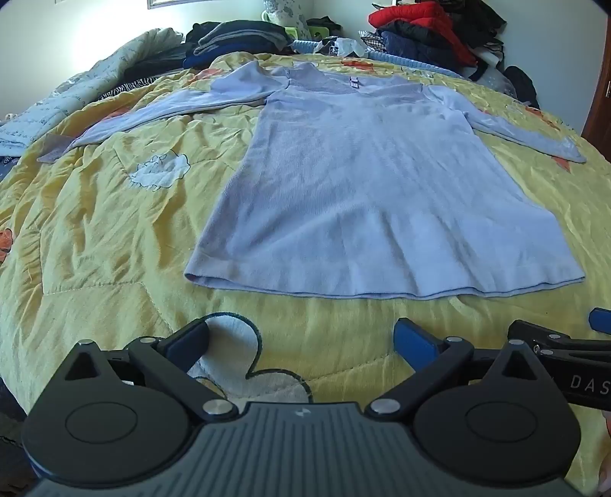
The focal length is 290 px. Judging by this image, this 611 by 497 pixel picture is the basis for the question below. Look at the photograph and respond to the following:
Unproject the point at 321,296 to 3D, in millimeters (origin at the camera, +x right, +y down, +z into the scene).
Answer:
(11, 23, 157)

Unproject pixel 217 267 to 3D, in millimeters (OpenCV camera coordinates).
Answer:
(-49, 8, 162)

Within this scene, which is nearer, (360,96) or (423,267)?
(423,267)

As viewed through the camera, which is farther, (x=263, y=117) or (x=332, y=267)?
(x=263, y=117)

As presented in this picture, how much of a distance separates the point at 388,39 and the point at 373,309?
1770 millimetres

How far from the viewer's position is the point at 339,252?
178 mm

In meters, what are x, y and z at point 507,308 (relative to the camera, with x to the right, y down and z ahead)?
(0.136, 0.035, 0.151)

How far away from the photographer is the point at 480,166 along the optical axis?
0.871ft

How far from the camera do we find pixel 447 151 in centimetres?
28.2

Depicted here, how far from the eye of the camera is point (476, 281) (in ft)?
0.528

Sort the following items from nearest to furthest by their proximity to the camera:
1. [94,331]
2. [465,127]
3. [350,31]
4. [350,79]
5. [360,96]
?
1. [94,331]
2. [465,127]
3. [360,96]
4. [350,79]
5. [350,31]

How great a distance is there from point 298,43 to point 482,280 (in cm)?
117.2

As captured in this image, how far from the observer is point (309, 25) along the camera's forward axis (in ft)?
6.444

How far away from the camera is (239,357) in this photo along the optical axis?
0.134 metres

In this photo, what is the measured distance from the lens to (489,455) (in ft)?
0.121

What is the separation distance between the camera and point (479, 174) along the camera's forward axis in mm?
253

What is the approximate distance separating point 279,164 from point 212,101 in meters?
0.227

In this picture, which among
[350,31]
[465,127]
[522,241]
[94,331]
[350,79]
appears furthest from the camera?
[350,31]

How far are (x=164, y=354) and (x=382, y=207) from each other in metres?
0.174

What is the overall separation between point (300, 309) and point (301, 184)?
0.109m

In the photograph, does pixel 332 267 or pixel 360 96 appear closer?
pixel 332 267

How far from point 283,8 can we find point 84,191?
222.4 cm

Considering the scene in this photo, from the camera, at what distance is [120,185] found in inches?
9.05
